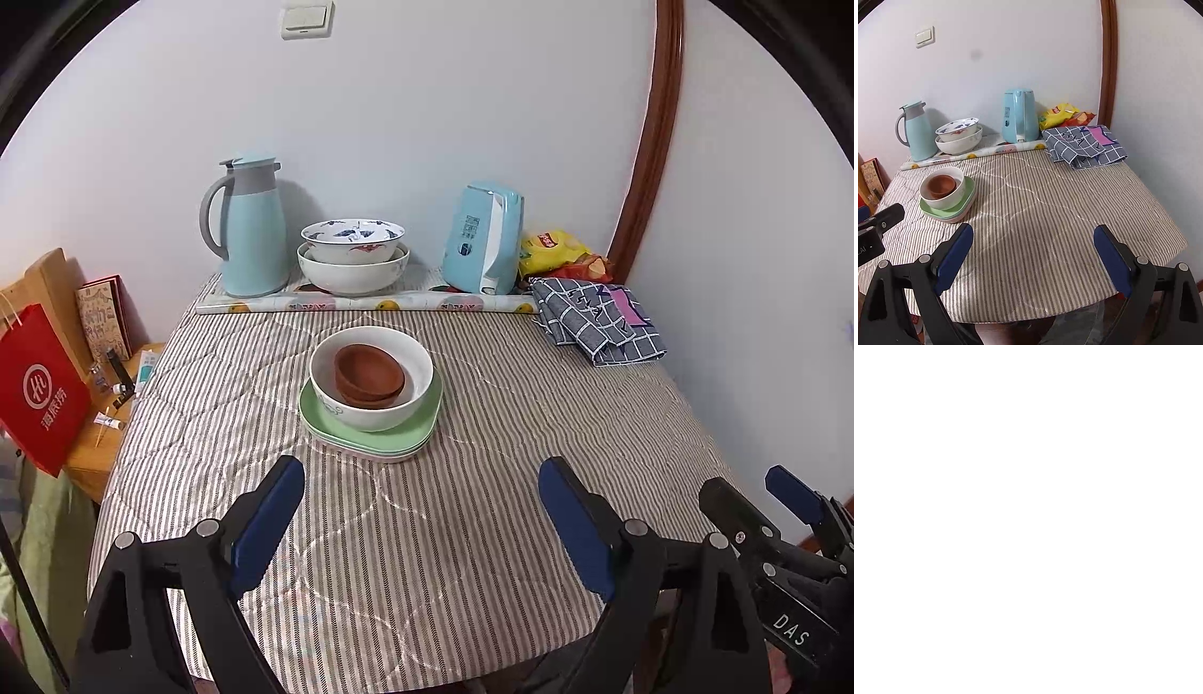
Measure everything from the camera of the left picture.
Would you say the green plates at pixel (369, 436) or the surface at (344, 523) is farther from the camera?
the green plates at pixel (369, 436)
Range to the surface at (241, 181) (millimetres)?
roughly 393 millimetres
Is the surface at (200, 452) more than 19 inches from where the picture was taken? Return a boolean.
false
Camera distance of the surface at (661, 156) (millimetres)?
roughly 511 millimetres
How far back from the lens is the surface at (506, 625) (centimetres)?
roughly 21.2 centimetres
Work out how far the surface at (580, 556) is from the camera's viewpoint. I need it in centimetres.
roughly 7.6 centimetres
